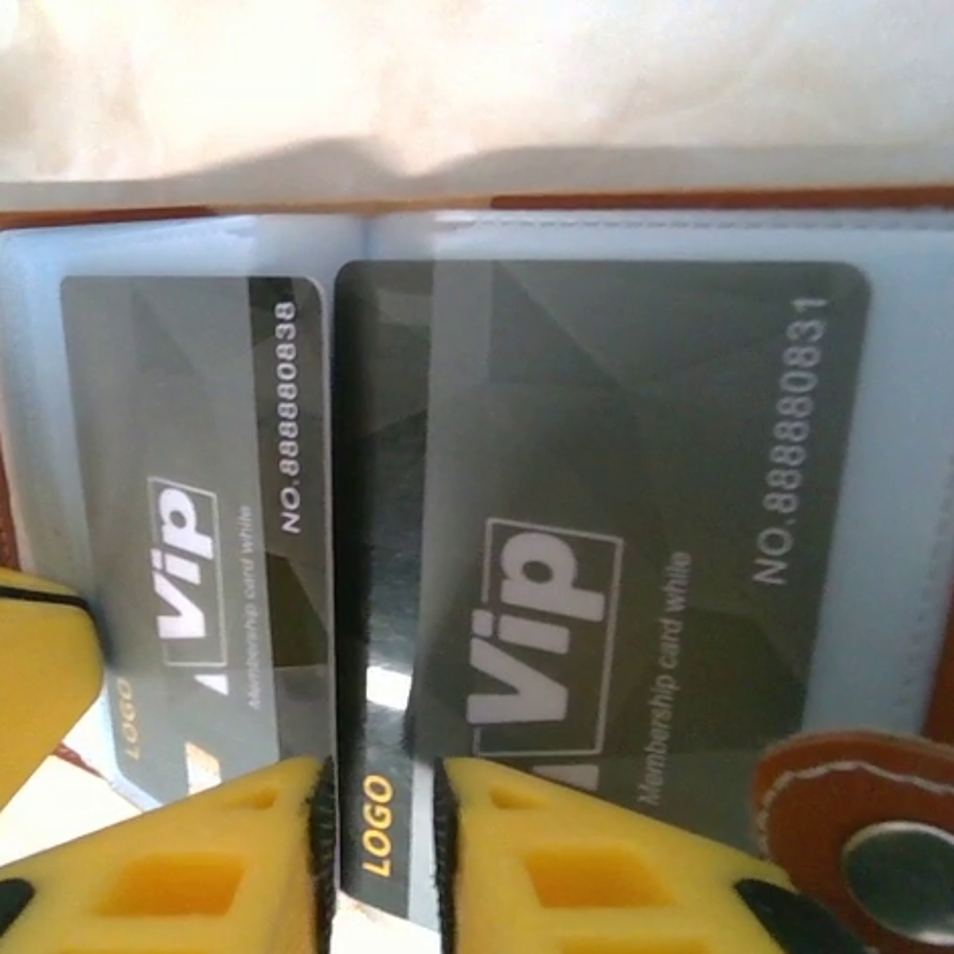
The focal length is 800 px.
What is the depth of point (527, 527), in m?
0.08
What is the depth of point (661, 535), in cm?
7.8
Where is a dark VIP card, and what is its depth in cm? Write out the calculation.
Location: (598, 446)
Opposite edges: (353, 551), (827, 551)
Apparent size = 827 - 353 = 474 px
Actual size: about 5.0 cm
Distance = focal length * actual size / apparent size = 800 * 5.0 / 474 = 8.4 cm
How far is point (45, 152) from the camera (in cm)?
13.2
